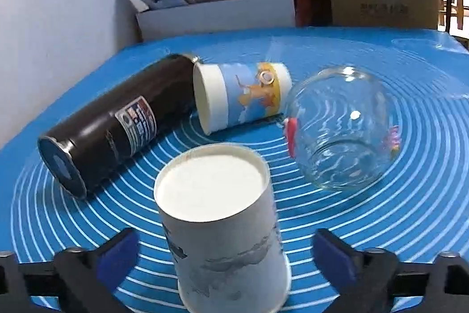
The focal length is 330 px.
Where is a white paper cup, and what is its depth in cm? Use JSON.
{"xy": [224, 232], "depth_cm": 12.7}
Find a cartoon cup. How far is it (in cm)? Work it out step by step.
Pixel: (241, 98)
Opposite edges: (242, 63), (242, 124)
Size in pixels = 124 - 63 = 61 px
Real size ≈ 5.7 cm
Distance = focal length · real size / size in pixels = 330 · 5.7 / 61 = 30.8 cm
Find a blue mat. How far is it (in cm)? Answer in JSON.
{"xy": [456, 156], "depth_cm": 24.1}
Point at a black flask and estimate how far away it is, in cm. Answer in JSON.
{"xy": [116, 124], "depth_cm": 26.9}
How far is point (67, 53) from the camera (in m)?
0.531
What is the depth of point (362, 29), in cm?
56.5
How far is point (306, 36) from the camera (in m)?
0.548
